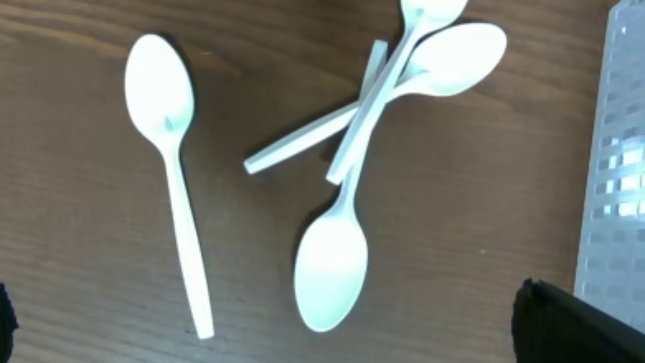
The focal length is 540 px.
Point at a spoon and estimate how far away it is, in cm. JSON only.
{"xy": [159, 89], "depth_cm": 30.3}
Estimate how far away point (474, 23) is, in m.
0.311
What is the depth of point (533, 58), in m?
0.320
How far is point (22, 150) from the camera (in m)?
0.305
